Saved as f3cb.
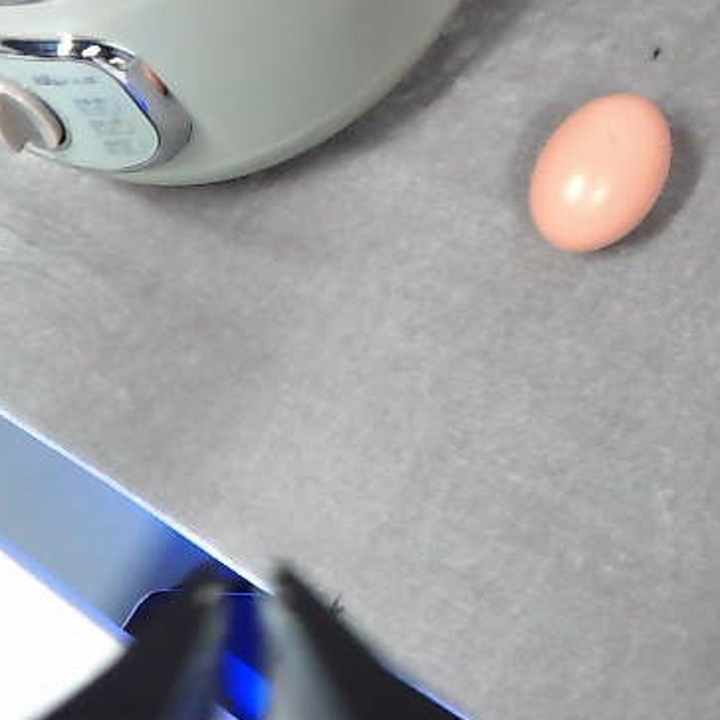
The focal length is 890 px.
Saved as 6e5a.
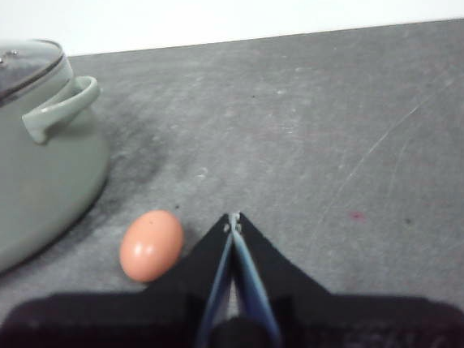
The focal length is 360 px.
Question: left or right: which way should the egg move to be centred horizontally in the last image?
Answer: right

